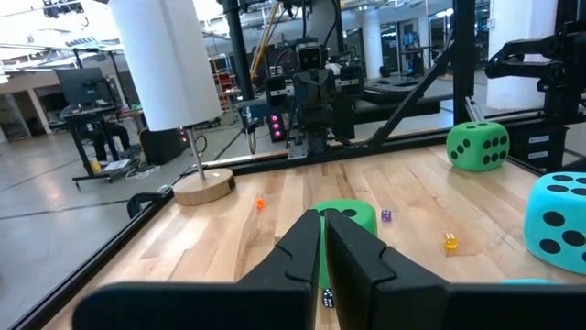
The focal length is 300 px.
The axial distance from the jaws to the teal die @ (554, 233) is 162 mm.
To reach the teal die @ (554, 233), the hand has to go right.
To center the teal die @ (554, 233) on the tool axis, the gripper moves 252 mm right and 109 mm down.
